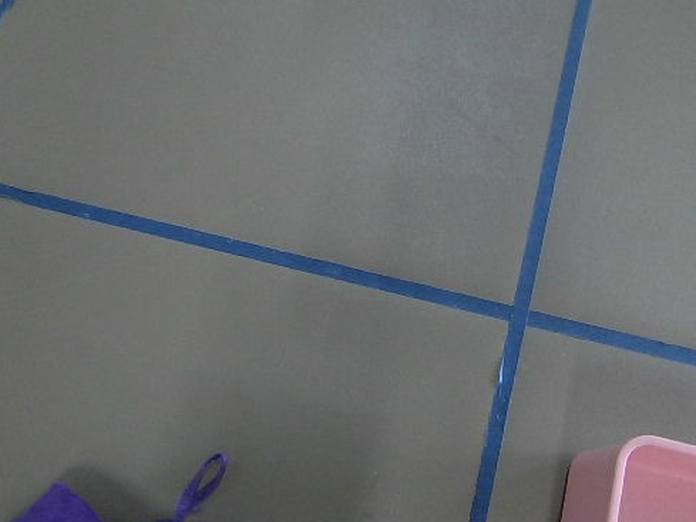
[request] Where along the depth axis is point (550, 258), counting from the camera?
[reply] Roughly 16.7 inches
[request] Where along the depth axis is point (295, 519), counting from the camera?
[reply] Roughly 15.4 inches
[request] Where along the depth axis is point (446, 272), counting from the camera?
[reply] Roughly 16.7 inches
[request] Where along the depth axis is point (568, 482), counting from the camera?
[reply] Roughly 15.1 inches
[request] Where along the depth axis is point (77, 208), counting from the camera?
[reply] Roughly 17.5 inches
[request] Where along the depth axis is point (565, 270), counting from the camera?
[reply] Roughly 16.6 inches
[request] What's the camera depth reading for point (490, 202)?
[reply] Roughly 17.1 inches
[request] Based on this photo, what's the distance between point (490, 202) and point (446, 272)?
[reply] Roughly 2.2 inches
